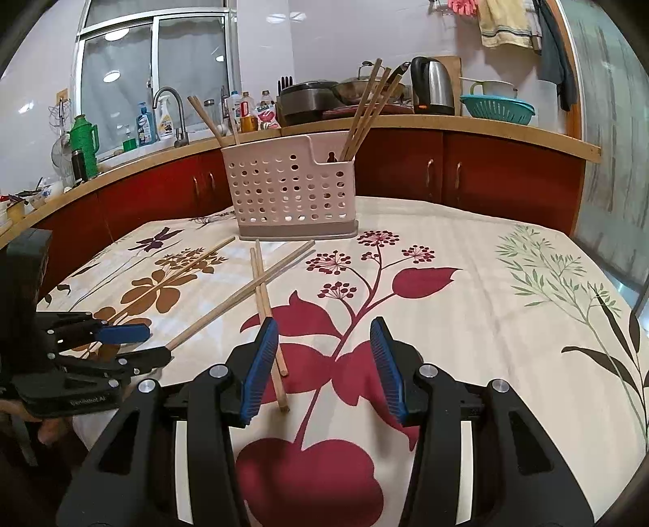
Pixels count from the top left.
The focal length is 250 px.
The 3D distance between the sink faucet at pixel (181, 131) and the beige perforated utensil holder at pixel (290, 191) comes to 117.3 centimeters.
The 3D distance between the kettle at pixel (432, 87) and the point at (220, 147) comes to 78.8 centimeters.
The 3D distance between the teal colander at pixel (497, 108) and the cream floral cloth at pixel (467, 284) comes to 76.1 centimeters.
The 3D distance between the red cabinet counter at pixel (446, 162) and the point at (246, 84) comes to 141.4 centimeters.
